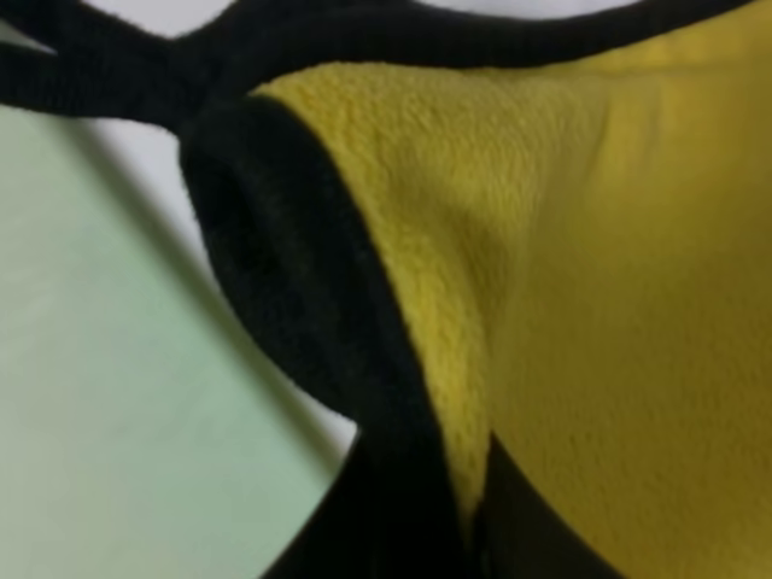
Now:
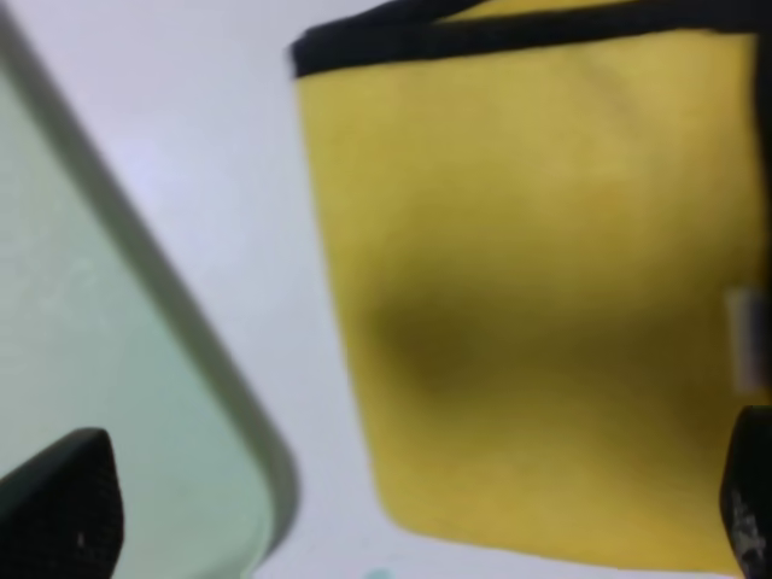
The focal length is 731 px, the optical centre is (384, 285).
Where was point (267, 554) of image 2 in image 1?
out of view
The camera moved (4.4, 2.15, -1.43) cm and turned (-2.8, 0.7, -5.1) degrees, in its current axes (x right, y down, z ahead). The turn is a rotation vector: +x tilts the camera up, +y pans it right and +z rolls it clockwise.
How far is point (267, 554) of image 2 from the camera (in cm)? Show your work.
Match in image 1: out of view, so can't triangulate
Depth ~ 26.9 cm
